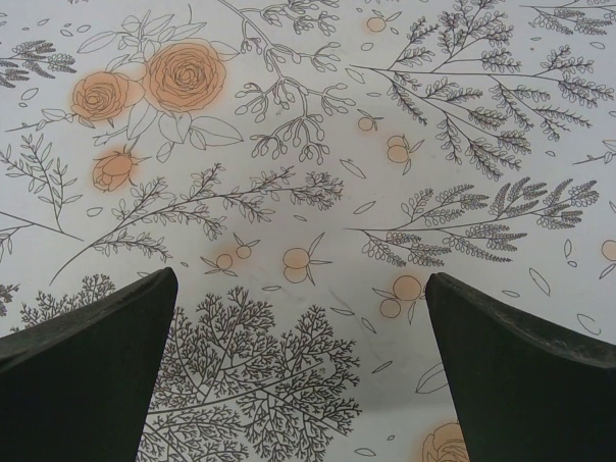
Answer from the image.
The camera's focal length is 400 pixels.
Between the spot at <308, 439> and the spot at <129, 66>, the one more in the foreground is the spot at <308, 439>.
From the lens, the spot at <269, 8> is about 20.0cm away.
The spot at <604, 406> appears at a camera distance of 6.2cm.
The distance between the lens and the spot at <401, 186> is 17.7cm.
